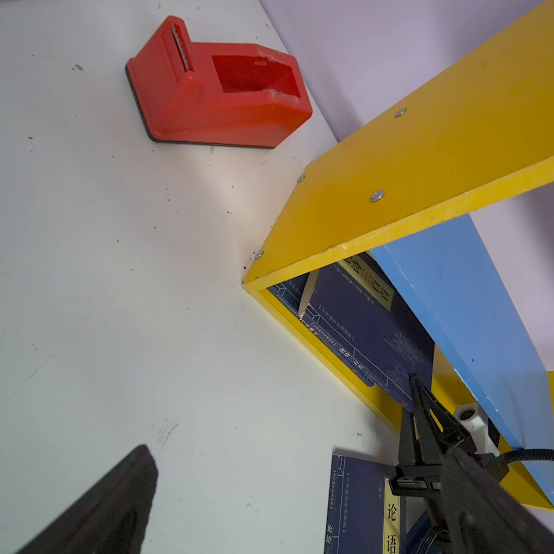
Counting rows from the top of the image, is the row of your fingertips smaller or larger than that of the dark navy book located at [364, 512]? smaller
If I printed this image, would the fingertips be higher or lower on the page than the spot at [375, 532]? higher
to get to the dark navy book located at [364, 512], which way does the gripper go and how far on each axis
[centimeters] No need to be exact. right 7, down 28, forward 14
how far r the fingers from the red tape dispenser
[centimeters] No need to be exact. 25
